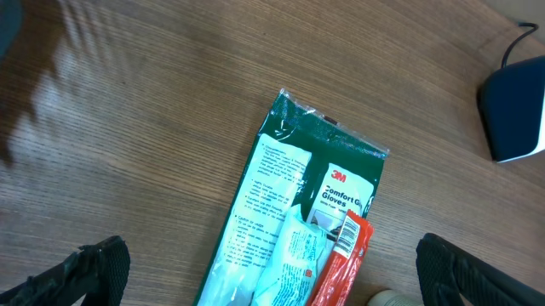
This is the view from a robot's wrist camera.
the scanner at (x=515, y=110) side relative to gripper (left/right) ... right
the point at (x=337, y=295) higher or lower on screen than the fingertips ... lower
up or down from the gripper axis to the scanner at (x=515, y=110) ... down
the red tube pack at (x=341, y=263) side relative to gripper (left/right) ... right
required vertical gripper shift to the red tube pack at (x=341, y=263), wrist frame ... down by 104mm
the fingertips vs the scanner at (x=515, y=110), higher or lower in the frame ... lower
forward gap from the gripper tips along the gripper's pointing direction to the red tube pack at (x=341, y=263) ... 88mm
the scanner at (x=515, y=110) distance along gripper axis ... 244mm
